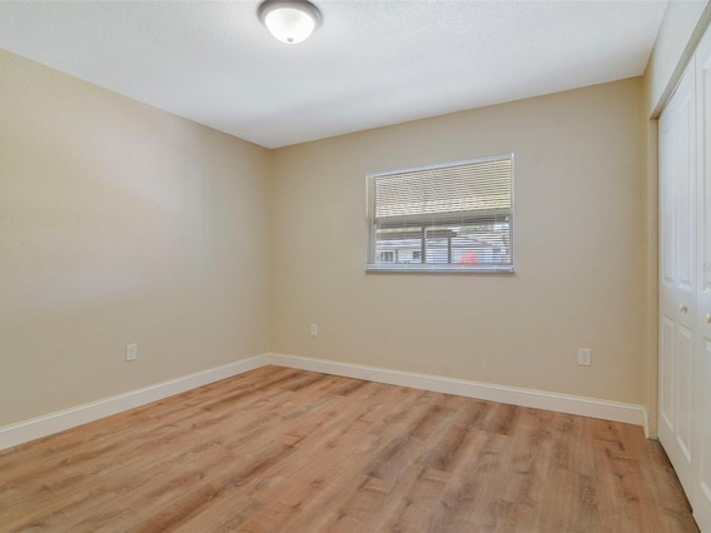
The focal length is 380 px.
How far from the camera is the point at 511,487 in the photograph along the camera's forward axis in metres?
1.88

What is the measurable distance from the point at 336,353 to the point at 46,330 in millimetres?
2367

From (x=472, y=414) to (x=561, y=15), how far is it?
2541 mm

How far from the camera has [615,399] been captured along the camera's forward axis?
269 cm

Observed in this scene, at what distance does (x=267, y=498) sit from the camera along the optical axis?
1.77m

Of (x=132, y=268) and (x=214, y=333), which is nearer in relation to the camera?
(x=132, y=268)

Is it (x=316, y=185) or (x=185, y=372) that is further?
(x=316, y=185)

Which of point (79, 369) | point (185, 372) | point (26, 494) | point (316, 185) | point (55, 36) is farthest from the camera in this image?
point (316, 185)

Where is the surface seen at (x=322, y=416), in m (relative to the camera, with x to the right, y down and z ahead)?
(-0.25, 1.10, 2.77)

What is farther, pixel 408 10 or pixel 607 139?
pixel 607 139

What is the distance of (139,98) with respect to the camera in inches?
114

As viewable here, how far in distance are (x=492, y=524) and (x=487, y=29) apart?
2.46 m

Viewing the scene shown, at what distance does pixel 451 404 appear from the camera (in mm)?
2996

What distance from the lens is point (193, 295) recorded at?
3.40 metres

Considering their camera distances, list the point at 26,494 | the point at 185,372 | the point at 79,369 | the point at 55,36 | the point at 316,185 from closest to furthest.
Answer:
the point at 26,494
the point at 55,36
the point at 79,369
the point at 185,372
the point at 316,185

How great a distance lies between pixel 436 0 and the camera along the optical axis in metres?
1.88

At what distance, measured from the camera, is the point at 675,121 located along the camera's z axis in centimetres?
198

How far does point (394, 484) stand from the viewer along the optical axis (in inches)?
74.7

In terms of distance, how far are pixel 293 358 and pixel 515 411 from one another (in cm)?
225

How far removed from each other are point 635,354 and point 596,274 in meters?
0.59

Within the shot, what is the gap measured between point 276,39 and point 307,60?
28 centimetres

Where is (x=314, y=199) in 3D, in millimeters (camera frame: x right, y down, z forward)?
(-437, -709, 3993)

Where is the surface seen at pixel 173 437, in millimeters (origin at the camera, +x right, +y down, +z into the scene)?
(-1176, 1101, 2402)
